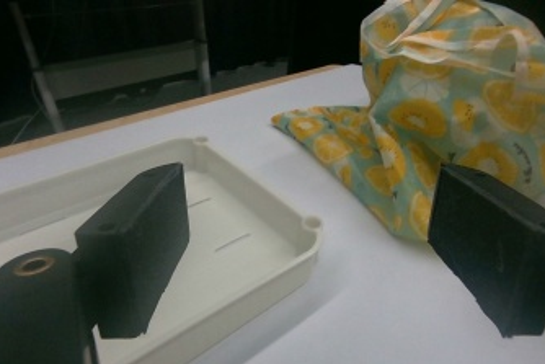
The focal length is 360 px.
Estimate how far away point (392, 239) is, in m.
0.317
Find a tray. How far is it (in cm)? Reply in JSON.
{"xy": [312, 224], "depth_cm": 27.4}
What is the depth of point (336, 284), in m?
0.273
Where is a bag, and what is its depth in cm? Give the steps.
Location: (470, 123)
Edge pixels: (359, 33), (534, 197)
Size in pixels = sqrt((534 - 359)**2 + (197 - 33)**2) = 240 px
Real size ~ 20.0 cm
Distance from the camera = focal length * real size / size in pixels = 360 * 20.0 / 240 = 30.0 cm
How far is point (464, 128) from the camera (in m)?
0.281
